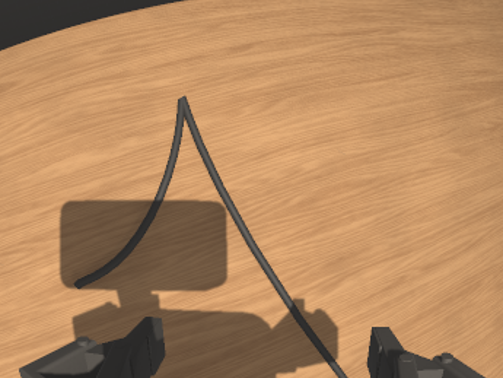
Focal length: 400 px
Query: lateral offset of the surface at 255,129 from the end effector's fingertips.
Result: Left: 0.8 in.
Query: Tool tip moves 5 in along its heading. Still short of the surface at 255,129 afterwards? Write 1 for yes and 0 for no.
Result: 1
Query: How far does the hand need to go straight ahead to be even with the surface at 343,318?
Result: 6.3 in.
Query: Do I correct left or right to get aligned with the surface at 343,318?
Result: Right.
